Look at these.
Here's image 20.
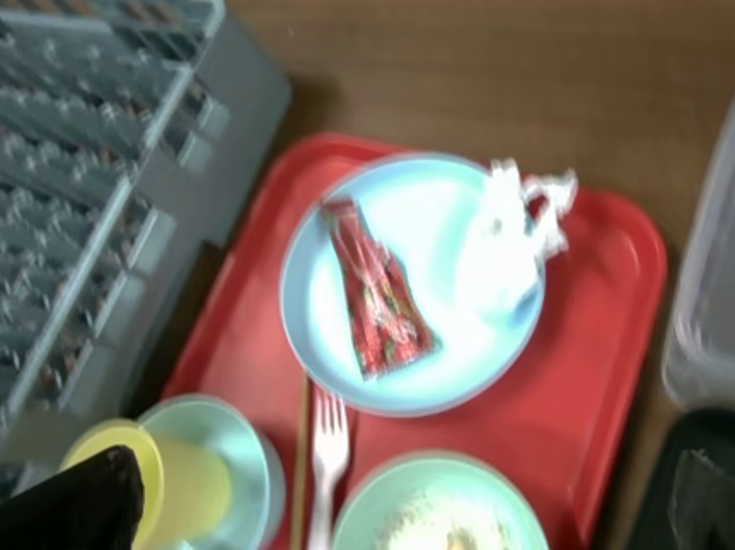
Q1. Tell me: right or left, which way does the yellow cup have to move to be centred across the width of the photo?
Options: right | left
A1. right

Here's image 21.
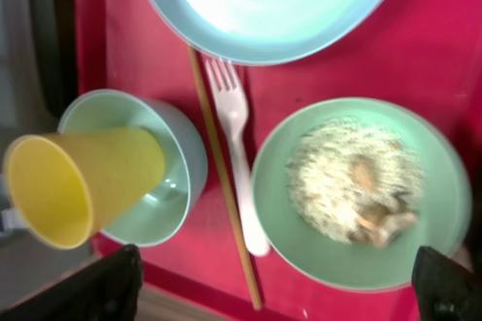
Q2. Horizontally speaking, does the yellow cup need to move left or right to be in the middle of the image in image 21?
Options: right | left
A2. right

